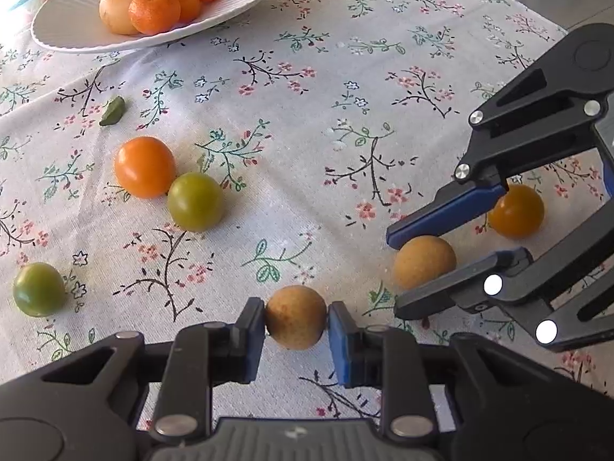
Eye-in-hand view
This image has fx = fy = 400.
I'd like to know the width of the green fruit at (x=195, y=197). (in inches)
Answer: 1.1 inches
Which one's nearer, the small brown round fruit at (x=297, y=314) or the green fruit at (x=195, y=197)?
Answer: the small brown round fruit
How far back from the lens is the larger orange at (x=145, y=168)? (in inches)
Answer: 7.7 inches
